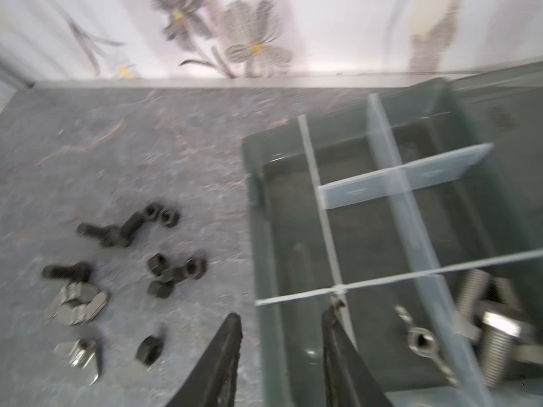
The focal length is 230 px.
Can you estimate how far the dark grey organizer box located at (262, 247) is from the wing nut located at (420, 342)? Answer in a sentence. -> The distance is about 0.140 m.
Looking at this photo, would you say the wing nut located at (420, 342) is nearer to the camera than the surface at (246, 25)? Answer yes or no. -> yes
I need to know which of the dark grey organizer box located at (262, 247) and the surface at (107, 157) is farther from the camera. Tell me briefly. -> Looks like the surface at (107, 157).
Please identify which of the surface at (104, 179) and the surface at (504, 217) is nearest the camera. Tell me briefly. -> The surface at (504, 217), it seems.
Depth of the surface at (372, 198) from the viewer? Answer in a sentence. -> I'd say 0.221 m.
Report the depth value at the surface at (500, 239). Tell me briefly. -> Roughly 0.171 m from the viewpoint.
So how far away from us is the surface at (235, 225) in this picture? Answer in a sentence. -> It's roughly 0.261 m from the lens.
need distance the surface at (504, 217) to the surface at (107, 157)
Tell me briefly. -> Just about 0.474 m.
